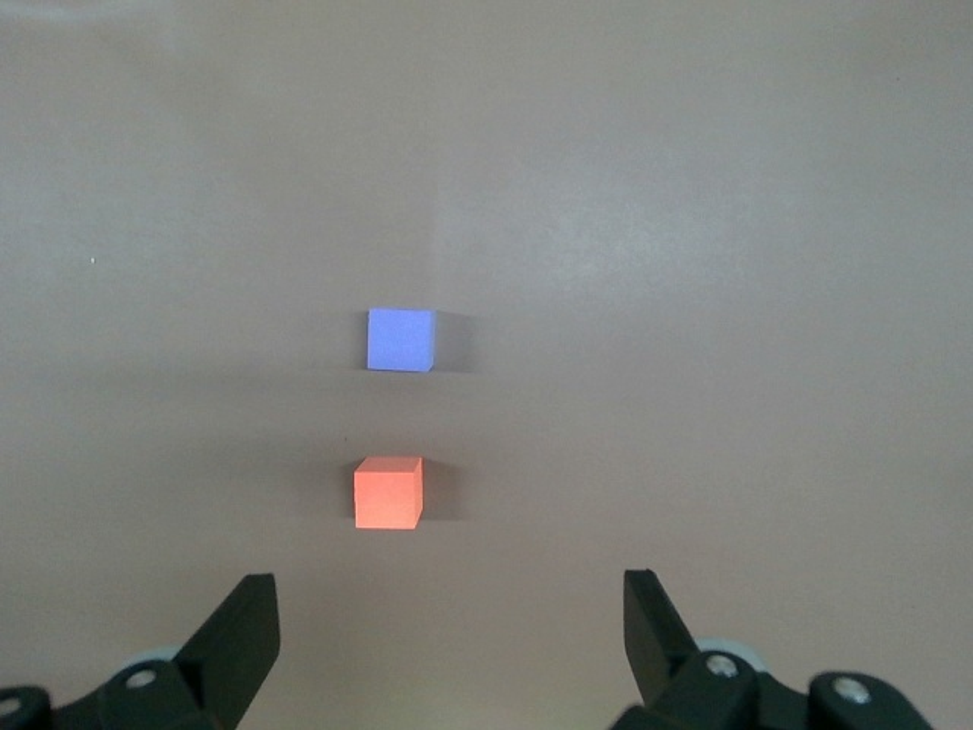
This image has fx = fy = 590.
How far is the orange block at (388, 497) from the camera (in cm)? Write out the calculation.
Real size ~ 7.4 cm
Opposite edges: (388, 457), (388, 528)
Apparent size = 528 - 457 = 71 px
Distance from the camera = focal length * real size / apparent size = 590 * 7.4 / 71 = 61.5 cm
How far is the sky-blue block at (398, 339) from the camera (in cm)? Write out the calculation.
Real size ~ 6.4 cm
Opposite edges: (369, 338), (434, 341)
Apparent size = sqrt((434 - 369)**2 + (341 - 338)**2) = 65 px
Distance from the camera = focal length * real size / apparent size = 590 * 6.4 / 65 = 58.1 cm
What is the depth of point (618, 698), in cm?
68.7
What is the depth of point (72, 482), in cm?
66.7
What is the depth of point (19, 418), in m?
0.66
